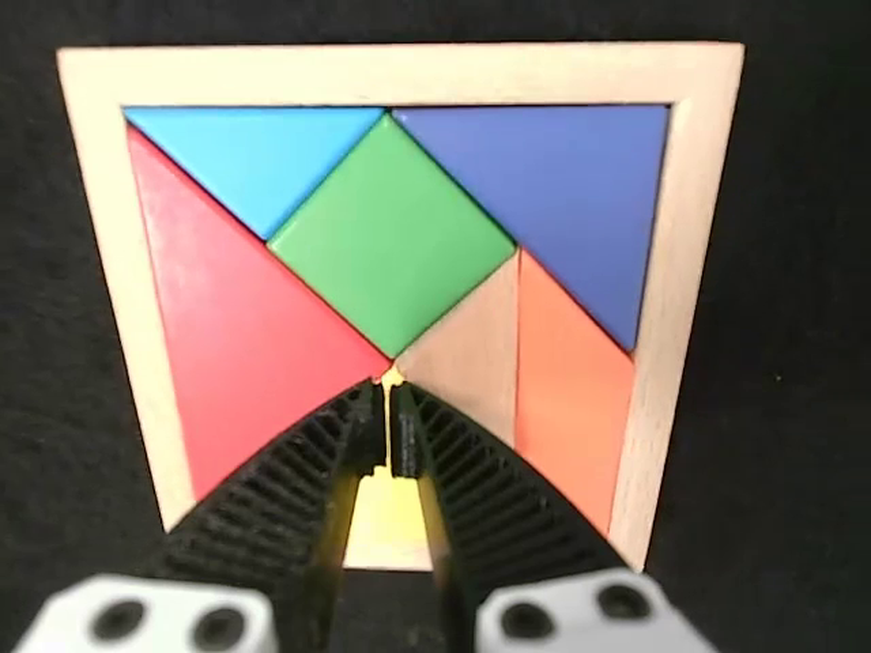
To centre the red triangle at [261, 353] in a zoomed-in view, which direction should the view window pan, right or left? left
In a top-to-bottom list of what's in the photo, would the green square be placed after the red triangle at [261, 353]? no
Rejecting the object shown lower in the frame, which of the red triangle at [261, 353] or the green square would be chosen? the green square
